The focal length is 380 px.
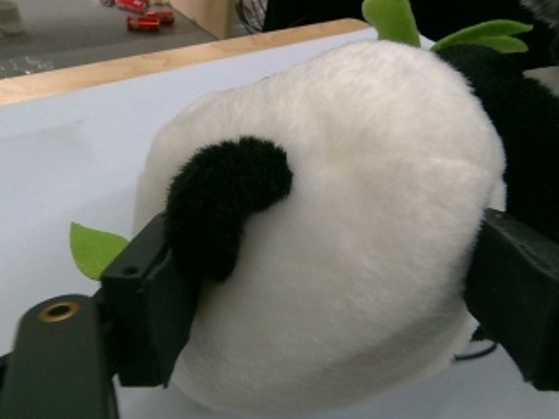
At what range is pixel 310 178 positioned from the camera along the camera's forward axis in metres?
0.080

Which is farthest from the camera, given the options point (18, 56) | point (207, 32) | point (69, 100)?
point (207, 32)

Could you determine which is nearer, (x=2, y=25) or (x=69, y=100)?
(x=69, y=100)

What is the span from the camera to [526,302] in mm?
65

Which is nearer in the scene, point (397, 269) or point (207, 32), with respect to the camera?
point (397, 269)

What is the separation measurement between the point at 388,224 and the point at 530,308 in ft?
0.095

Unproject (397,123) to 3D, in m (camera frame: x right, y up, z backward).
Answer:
(0.025, 0.018, -0.078)

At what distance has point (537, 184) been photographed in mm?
99

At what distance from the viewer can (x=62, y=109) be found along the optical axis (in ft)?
0.869

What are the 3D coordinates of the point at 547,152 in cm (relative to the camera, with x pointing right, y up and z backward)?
(7.7, 1.6, -10.4)

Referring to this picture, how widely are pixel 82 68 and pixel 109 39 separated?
5.070 feet

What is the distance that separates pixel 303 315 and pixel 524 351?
0.043m

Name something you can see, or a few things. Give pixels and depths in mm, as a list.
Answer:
- panda (329, 227): 78 mm

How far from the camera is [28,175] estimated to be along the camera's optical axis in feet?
0.723

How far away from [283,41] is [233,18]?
4.361 ft

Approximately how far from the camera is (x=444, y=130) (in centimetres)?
7.7

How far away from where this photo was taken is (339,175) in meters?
0.079

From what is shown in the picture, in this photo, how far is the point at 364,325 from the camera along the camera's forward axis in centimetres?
8.0
